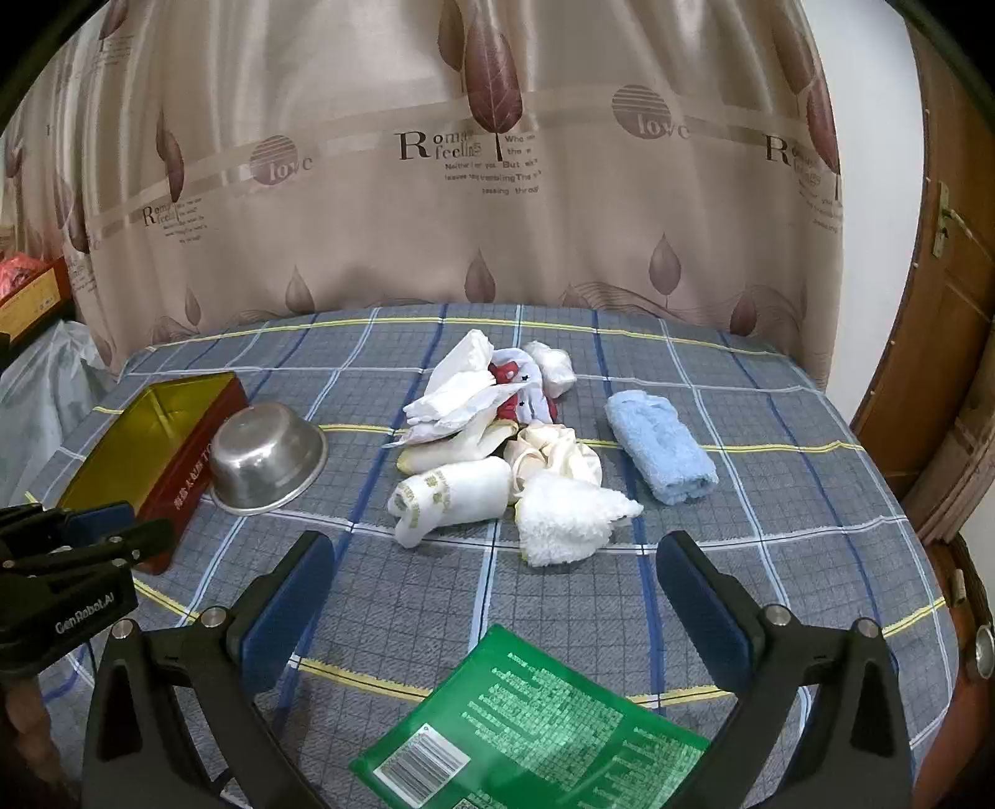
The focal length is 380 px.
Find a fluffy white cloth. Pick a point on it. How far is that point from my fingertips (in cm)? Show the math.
Where the fingertips would meet: pixel (498, 528), depth ~ 12.9 cm
Fluffy white cloth: pixel (564, 518), depth ~ 21.4 cm
Ahead = object depth - fingertip depth = 21.4 - 12.9 = 8.5 cm
Right of the fingertips ~ 3.9 cm
Down from the fingertips ~ 1.8 cm
Straight-line distance = sqrt(ahead**2 + right**2 + down**2) = sqrt(8.5**2 + 3.9**2 + 1.8**2) = 9.5 cm
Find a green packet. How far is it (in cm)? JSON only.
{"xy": [516, 731], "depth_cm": 11.0}
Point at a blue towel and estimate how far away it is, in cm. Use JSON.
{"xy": [665, 450], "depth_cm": 27.8}
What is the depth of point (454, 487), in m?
0.236
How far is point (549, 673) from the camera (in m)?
0.132
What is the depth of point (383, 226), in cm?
47.1
